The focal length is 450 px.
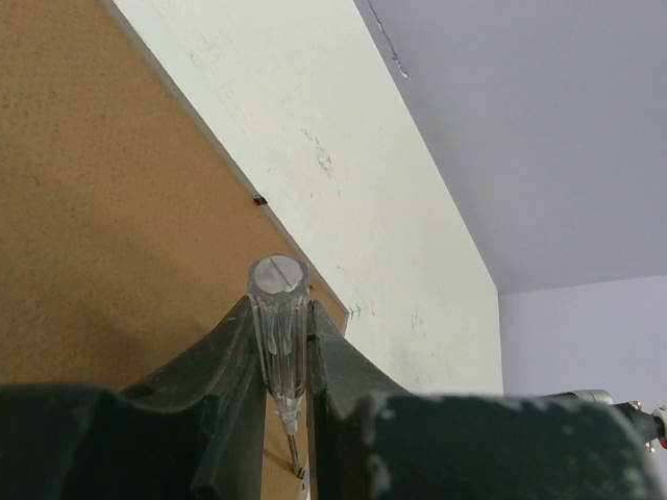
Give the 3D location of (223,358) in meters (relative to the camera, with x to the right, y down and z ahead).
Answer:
(-0.022, 0.022, 0.089)

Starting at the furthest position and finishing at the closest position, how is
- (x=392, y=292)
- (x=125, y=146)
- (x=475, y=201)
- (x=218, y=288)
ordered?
(x=475, y=201), (x=392, y=292), (x=218, y=288), (x=125, y=146)

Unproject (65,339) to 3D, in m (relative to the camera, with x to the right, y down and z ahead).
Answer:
(-0.078, 0.026, 0.124)

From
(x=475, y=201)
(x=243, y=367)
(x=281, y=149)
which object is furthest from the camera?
(x=475, y=201)

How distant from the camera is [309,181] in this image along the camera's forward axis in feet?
0.961

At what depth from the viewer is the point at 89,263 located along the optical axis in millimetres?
133

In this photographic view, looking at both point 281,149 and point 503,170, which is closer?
point 281,149

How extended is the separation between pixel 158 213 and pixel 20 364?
0.067 meters

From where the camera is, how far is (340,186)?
13.06 inches

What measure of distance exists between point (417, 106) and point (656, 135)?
0.267 meters

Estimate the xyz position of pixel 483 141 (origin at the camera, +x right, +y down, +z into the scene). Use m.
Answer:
(0.186, -0.136, 0.580)

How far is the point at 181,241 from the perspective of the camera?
16.6 cm

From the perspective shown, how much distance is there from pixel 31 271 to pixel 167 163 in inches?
2.58

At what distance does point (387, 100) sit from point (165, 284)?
36.3 cm

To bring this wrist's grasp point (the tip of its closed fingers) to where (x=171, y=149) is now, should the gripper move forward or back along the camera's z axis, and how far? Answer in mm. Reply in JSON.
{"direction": "forward", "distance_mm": 21}

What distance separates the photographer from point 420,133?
23.07 inches

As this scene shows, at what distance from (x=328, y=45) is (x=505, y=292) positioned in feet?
1.939

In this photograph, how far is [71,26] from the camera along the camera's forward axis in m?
0.143

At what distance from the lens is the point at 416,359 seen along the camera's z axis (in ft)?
1.296

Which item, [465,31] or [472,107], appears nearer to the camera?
[465,31]

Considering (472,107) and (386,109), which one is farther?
(472,107)

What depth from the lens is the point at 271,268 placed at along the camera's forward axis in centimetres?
9.6

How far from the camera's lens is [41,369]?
0.118 meters

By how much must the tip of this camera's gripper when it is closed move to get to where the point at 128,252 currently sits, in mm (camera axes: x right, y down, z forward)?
(-52, -18, -3)

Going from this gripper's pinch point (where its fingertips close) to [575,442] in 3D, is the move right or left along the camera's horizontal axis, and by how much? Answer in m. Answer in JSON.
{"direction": "right", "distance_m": 0.033}

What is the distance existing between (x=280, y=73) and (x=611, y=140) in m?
0.441

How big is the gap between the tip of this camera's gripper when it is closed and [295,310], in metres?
0.050
